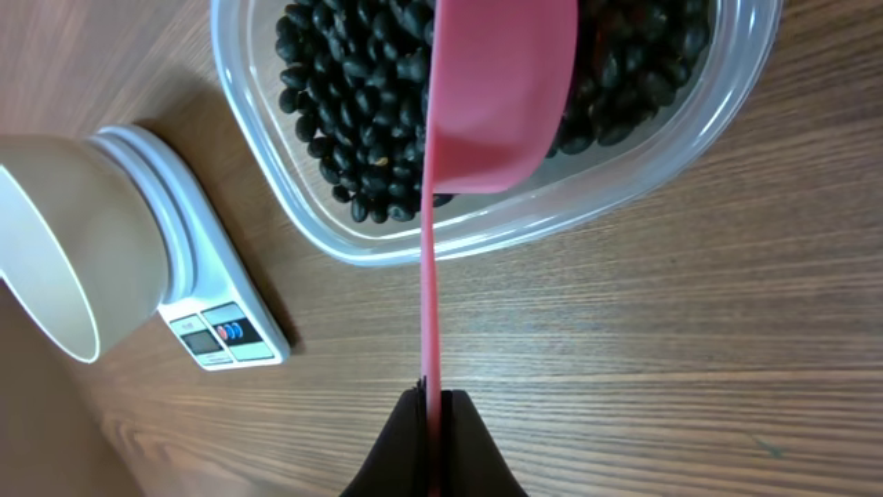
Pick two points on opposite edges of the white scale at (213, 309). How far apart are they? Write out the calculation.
True span ≈ 21.3 cm
Edge pixels: (111, 127), (245, 366)
Apparent span = sqrt((245 - 111)^2 + (366 - 127)^2) = 274 px
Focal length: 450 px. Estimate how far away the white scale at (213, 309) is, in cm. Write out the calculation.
Depth = focal length * true span / apparent span = 450 * 21.3 / 274 = 35.0 cm
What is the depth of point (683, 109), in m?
0.096
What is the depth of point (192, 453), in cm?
63.9
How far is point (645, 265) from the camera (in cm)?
18.5
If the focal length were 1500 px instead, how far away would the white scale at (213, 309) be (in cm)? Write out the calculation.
Depth = focal length * true span / apparent span = 1500 * 21.3 / 274 = 116.6 cm
